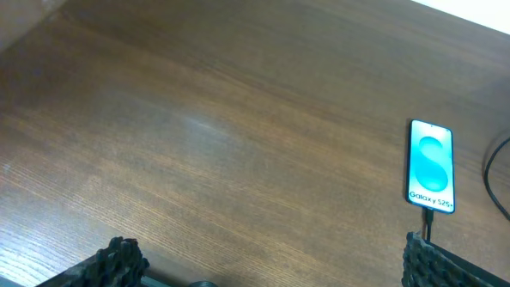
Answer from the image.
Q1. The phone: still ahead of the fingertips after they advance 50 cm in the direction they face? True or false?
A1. False

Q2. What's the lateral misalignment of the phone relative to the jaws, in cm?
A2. Right: 25.1 cm

